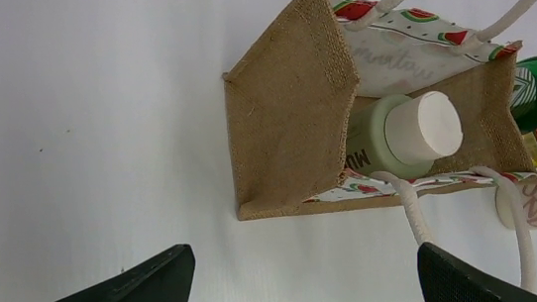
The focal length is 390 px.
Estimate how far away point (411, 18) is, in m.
0.285
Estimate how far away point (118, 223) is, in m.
0.308
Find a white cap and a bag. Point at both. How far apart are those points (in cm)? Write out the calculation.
White cap: at (423, 128), depth ≈ 26.4 cm
Bag: at (405, 50), depth ≈ 33.2 cm
Offset across the image ≈ 8.1 cm
Depth offset = 33.2 - 26.4 = 6.8 cm
Total distance = √(offset across the image² + depth offset²) = √(8.1² + 6.8²) = 10.6 cm
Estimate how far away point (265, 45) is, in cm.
29.5
